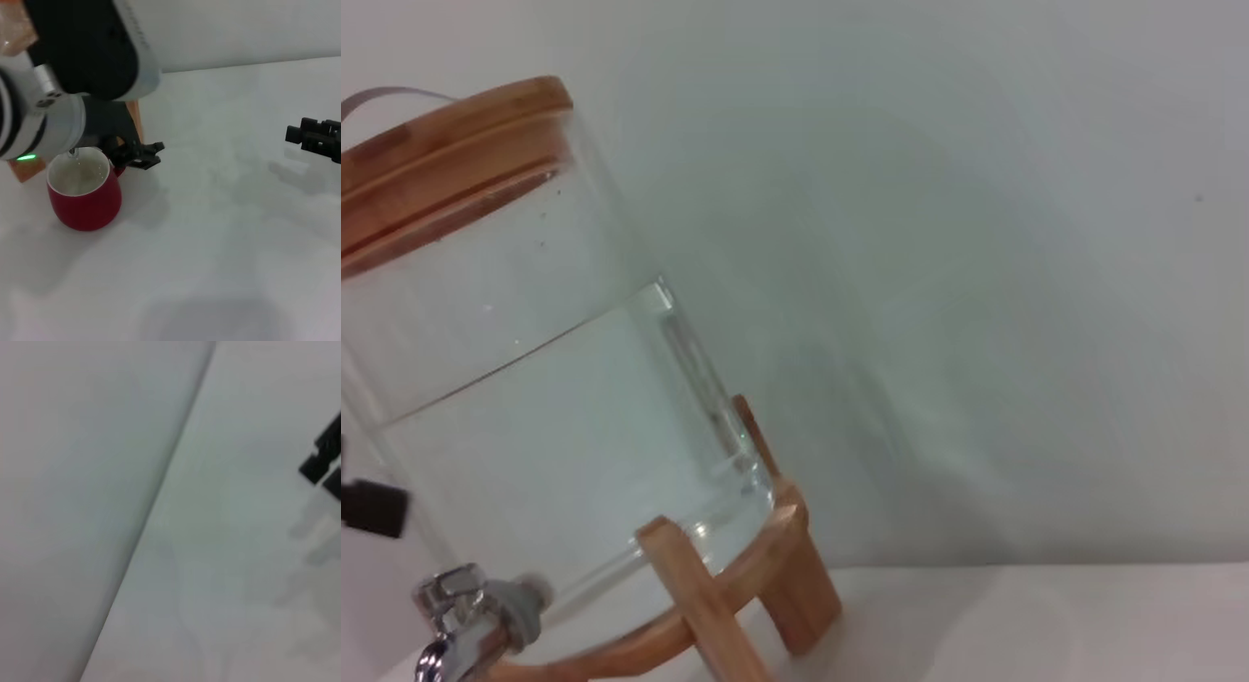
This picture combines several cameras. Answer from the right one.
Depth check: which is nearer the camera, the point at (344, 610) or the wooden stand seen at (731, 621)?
the wooden stand seen at (731, 621)

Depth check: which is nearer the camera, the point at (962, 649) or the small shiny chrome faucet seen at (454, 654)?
the small shiny chrome faucet seen at (454, 654)

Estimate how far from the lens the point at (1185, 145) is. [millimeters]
381 mm

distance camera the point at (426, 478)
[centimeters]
41.1 cm

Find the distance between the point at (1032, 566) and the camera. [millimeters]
524 mm

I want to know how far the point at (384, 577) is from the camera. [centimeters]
117.0 cm

